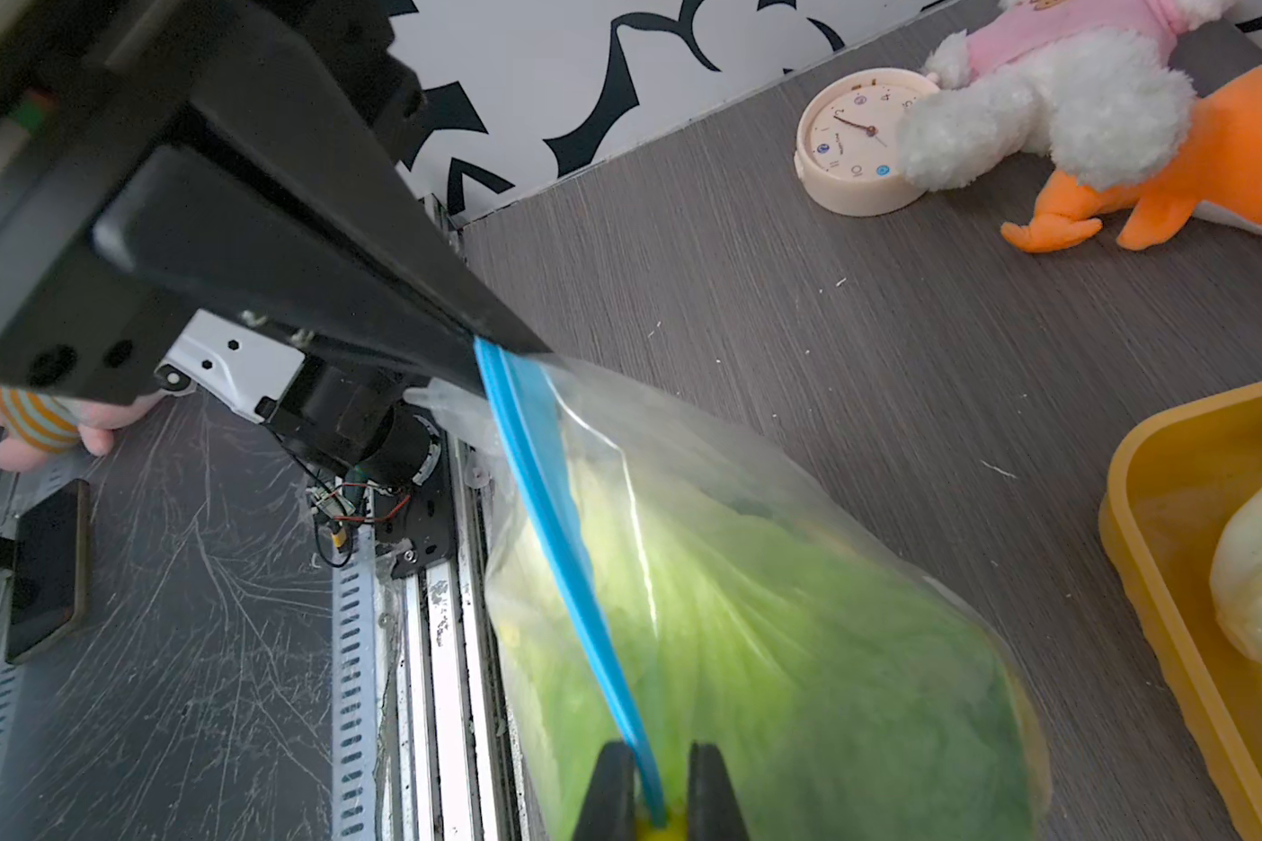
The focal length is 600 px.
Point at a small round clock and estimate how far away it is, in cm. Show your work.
Location: (848, 130)
Opposite edges: (853, 215), (872, 69)
Size in the image = √((872 - 853)² + (215 - 69)²) = 147 px
Actual size ≈ 13.3 cm
Depth = focal length · actual size / size in the image = 600 · 13.3 / 147 = 54.3 cm
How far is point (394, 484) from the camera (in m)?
0.515
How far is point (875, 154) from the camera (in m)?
0.504
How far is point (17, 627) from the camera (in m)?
0.580
